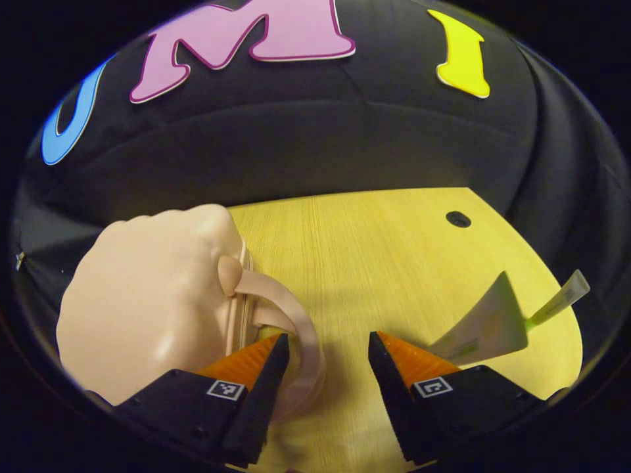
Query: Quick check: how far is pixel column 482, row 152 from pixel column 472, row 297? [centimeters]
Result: 39.4cm
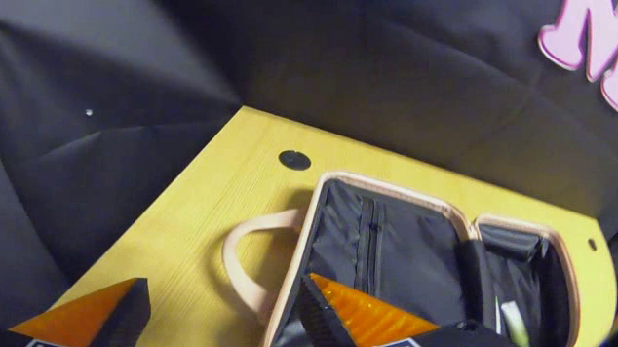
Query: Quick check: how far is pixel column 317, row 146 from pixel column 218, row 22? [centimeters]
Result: 30.6cm
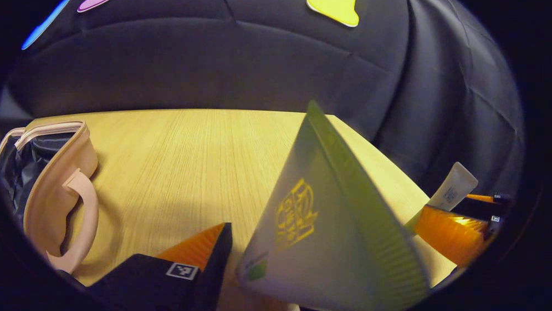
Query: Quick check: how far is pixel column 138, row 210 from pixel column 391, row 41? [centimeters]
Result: 67.6cm
